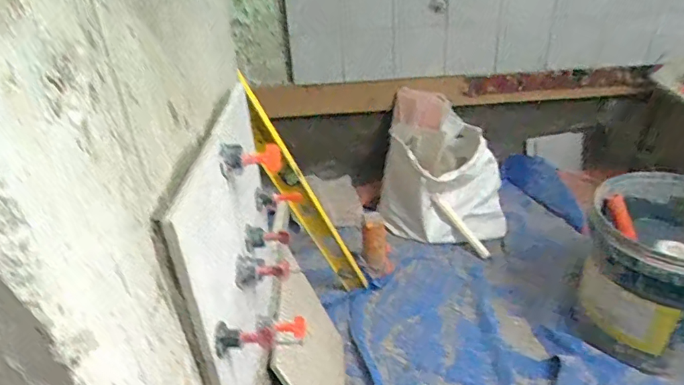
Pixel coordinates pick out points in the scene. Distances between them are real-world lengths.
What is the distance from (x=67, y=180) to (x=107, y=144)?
5.2 cm

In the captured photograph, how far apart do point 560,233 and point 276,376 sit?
3.360 feet

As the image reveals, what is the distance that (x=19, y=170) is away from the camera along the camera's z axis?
0.722 ft

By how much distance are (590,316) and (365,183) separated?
30.91 inches

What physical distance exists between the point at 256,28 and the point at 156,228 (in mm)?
1174

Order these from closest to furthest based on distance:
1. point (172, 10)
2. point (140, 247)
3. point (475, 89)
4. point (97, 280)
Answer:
point (97, 280)
point (140, 247)
point (172, 10)
point (475, 89)

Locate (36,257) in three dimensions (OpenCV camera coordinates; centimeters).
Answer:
(-14.3, 3.1, 23.0)

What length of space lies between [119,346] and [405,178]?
1.110m

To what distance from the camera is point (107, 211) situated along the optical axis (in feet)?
0.977

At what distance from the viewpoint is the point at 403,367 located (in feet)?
3.515

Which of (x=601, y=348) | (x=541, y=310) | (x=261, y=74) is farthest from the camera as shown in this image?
(x=261, y=74)

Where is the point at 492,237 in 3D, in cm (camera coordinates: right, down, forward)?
(42.3, 12.7, 137.8)

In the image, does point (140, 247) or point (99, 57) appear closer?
point (99, 57)

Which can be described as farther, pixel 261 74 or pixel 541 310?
pixel 261 74

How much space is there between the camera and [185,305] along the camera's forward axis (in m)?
0.400

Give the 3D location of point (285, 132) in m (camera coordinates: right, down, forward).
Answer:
(-0.190, -0.203, 1.662)

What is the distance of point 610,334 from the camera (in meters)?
1.035

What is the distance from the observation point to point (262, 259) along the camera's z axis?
1.913ft

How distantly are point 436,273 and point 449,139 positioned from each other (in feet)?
1.311

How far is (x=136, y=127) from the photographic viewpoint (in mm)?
347

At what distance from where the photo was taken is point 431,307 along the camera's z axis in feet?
4.008

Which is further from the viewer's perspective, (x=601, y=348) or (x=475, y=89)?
(x=475, y=89)

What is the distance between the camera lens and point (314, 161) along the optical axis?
1707mm
